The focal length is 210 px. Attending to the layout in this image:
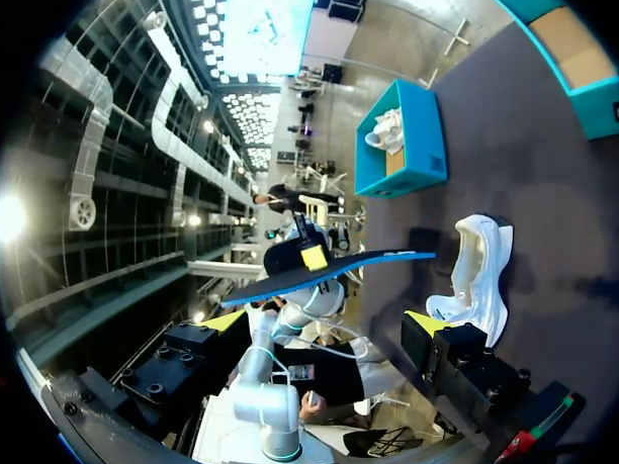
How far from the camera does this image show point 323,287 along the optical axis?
363 millimetres

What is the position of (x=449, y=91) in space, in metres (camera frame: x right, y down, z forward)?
(0.385, -0.408, 0.408)

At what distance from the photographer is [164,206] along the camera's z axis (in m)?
5.157

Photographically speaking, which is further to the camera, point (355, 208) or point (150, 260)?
point (150, 260)

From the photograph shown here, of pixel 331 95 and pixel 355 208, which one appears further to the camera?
pixel 331 95

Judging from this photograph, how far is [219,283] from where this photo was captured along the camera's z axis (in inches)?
287.47

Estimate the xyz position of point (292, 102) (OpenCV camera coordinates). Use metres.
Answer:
(-0.676, -4.607, 6.586)

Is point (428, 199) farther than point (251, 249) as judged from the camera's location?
No

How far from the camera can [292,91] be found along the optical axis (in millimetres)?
6414

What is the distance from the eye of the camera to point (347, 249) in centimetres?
373.6

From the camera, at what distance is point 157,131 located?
12.474ft

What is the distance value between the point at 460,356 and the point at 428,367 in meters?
0.021

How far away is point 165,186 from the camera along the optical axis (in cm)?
491.1

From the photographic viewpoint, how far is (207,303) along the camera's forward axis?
22.721ft

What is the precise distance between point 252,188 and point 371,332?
7.471m

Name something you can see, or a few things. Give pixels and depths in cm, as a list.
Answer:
- insole (323, 273): 22.1 cm

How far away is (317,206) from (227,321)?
312.1 cm

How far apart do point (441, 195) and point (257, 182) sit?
7758 mm
